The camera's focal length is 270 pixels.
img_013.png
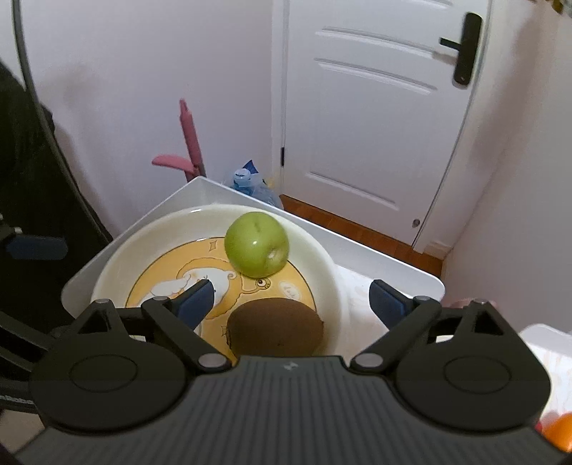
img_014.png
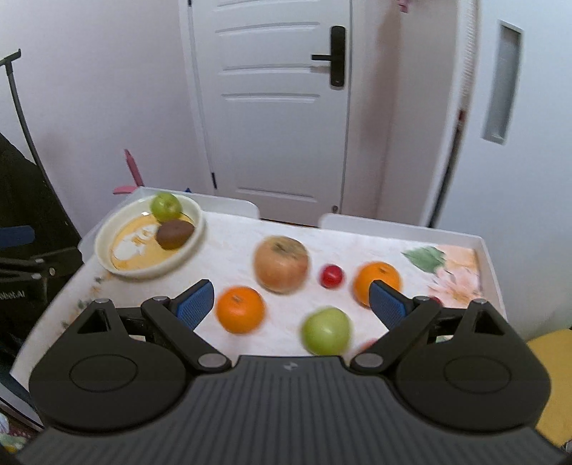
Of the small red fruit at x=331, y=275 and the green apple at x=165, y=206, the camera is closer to the small red fruit.
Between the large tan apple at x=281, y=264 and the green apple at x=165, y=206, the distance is 24.9 cm.
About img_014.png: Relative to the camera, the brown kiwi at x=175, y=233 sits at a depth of 38.2 cm.
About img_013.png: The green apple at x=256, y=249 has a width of 5.1 cm.
